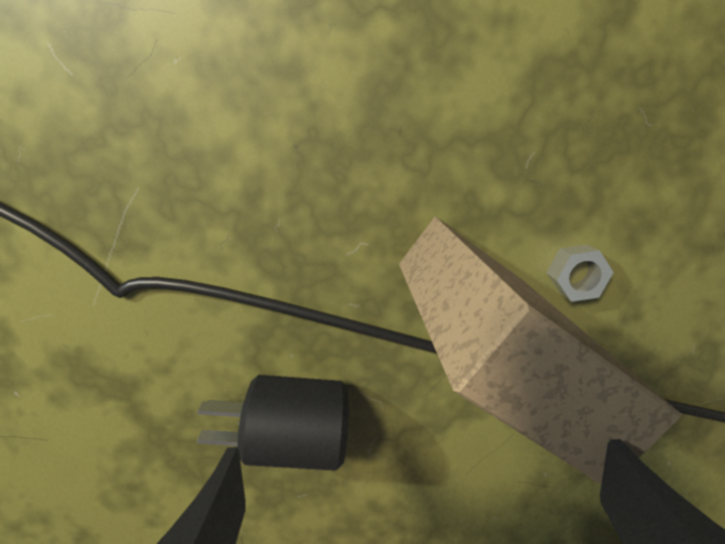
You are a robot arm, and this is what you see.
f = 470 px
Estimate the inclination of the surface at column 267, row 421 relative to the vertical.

about 48°

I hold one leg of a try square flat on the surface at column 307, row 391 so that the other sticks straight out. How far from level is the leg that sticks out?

about 0°

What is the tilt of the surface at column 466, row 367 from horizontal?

about 89°

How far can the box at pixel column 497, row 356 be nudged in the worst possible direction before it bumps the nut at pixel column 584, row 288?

about 10 millimeters

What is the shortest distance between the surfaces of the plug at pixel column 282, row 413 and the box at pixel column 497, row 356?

about 51 millimeters

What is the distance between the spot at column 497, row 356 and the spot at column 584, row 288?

about 111 millimeters

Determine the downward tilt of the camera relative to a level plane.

about 73°

